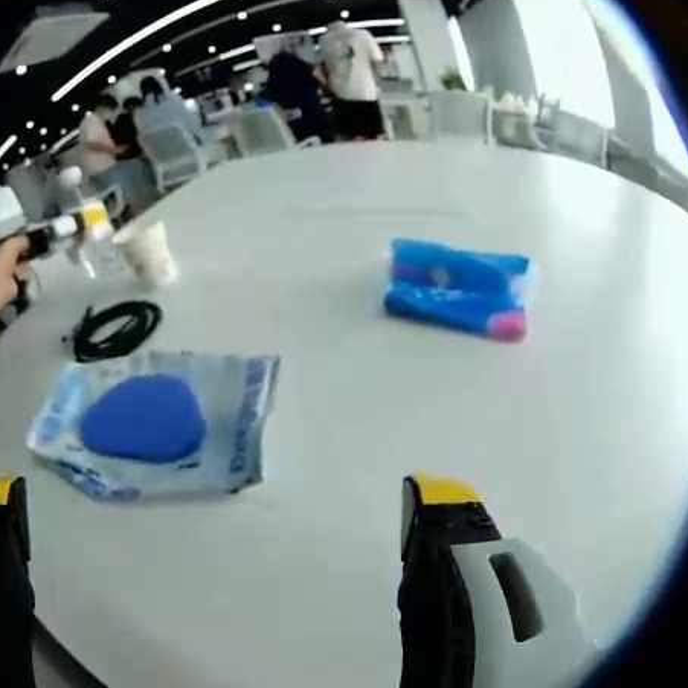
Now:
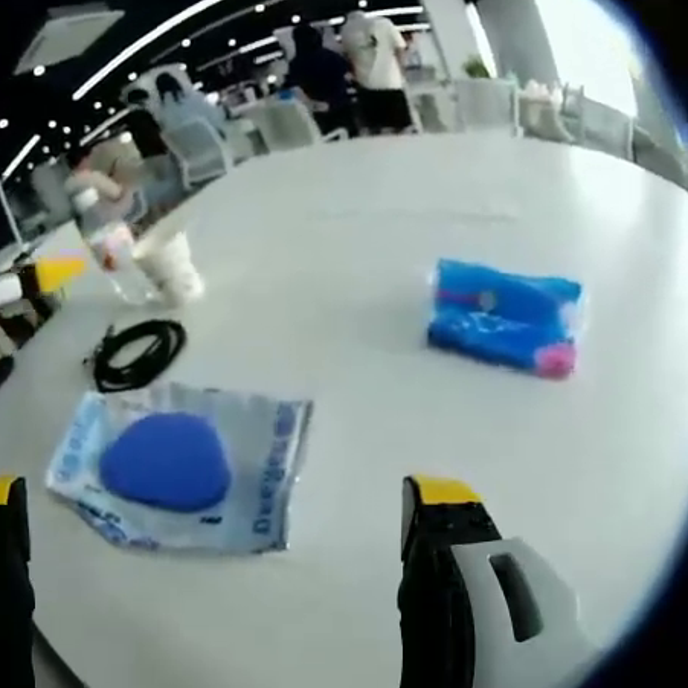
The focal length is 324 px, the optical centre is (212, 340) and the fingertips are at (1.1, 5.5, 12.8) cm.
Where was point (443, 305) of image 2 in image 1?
[398, 279]
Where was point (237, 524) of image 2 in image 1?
[213, 467]
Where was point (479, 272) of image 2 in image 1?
[432, 249]
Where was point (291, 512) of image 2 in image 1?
[265, 445]
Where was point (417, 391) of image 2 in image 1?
[376, 351]
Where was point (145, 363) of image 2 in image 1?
[122, 338]
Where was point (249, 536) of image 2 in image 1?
[225, 476]
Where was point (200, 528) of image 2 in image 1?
[178, 474]
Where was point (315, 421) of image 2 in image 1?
[282, 375]
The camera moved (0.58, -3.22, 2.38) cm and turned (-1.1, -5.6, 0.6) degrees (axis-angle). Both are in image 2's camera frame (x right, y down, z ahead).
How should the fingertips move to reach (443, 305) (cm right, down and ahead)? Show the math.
Match in image 1: (398, 279)
Lens distortion: too large to triangulate
Depth by eye ≈ 20.1 cm
Right of the camera ≈ 17.6 cm
Down from the camera ≈ -2.6 cm
From the fingertips = (right, down, depth) − fingertips = (17.6, -2.6, 20.1) − (1.1, 5.5, 12.8) = (16.5, -8.1, 7.3) cm
Between the fingers? no
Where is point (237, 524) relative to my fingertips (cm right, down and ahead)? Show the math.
Match in image 1: (213, 467)
Lens distortion: too large to triangulate
Depth by eye ≈ 16.4 cm
Right of the camera ≈ 1.4 cm
Down from the camera ≈ 10.5 cm
From the fingertips = (right, down, depth) − fingertips = (1.4, 10.5, 16.4) − (1.1, 5.5, 12.8) = (0.3, 5.0, 3.6) cm
Between the fingers? no
